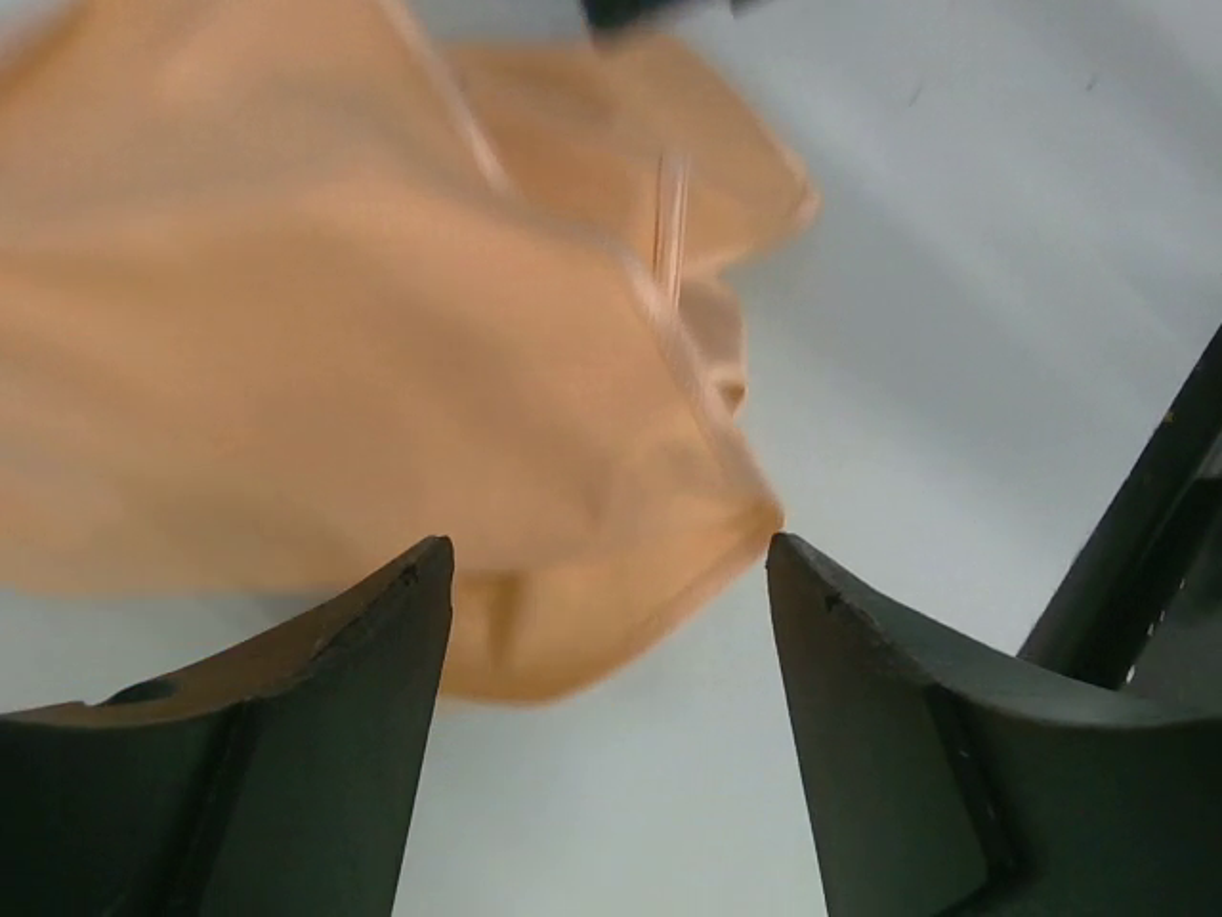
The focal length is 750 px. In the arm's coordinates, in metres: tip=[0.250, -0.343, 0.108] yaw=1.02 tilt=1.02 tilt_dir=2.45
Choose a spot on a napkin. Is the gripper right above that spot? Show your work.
Napkin: at (382, 346)
Where the gripper would land: (560, 553)
Offset right in the picture ≈ -0.050 m
Offset up in the picture ≈ 0.057 m
Picture right, in the arm's axes = (cos(yaw), sin(yaw)) = (cos(1.02), sin(1.02)) = (0.523, 0.852)
Picture up, in the arm's axes = (-sin(yaw), cos(yaw)) = (-0.852, 0.523)
Move = offset right · picture right + offset up · picture up = -0.050 · (0.523, 0.852) + 0.057 · (-0.852, 0.523) = (-0.075, -0.013) m
Goal = tip + move = (0.250, -0.343) + (-0.075, -0.013) = (0.175, -0.356) m
Length of the move = √((-0.075)² + (-0.013)²) = 0.076 m
Lined up (within 0.02 m)? 0.076 ≥ 0.02, so no
